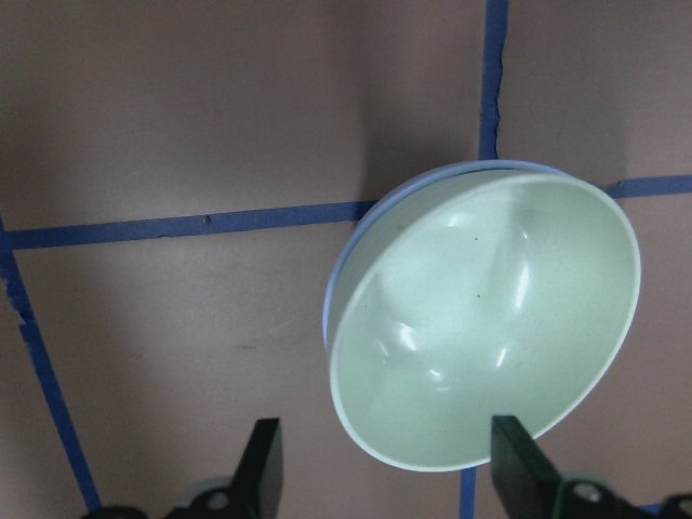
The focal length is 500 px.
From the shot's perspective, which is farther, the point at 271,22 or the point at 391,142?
the point at 391,142

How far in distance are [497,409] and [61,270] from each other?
22.7 cm

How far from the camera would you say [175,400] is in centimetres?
28.8

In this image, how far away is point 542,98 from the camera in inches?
9.26

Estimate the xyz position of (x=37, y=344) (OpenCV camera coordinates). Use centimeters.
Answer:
(-16.6, 4.5, 26.8)

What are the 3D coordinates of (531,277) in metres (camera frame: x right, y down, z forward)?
(0.090, 0.009, 0.248)

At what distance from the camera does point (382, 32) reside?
0.719 feet

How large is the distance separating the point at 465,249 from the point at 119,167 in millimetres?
169

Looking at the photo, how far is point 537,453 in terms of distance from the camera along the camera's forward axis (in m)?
0.127

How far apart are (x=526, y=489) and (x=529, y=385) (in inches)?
5.14

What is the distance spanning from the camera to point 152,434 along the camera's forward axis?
11.68 inches

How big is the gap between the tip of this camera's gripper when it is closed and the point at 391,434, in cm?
6.5

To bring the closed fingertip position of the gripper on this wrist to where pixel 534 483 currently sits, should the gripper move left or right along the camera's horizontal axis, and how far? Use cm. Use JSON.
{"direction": "right", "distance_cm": 3.1}

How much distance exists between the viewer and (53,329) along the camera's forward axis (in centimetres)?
26.5

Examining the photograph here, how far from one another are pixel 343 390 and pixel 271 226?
3.67 inches

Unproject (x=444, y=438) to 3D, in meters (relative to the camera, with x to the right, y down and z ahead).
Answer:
(0.045, 0.083, 0.233)

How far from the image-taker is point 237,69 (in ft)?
0.724

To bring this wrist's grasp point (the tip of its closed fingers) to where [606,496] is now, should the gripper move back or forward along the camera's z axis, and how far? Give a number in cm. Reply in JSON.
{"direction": "back", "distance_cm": 5.4}

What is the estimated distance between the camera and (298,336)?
277 millimetres

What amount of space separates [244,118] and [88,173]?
3.08 inches

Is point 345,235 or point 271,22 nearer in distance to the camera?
point 271,22

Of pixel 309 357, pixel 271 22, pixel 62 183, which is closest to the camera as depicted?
pixel 271 22

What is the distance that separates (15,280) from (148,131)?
0.106 m

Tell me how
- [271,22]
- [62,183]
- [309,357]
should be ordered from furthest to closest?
[309,357] → [62,183] → [271,22]

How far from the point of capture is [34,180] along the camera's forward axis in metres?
0.234

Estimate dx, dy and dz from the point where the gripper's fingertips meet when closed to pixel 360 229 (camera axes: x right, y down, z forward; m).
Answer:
(-0.007, -0.070, 0.040)
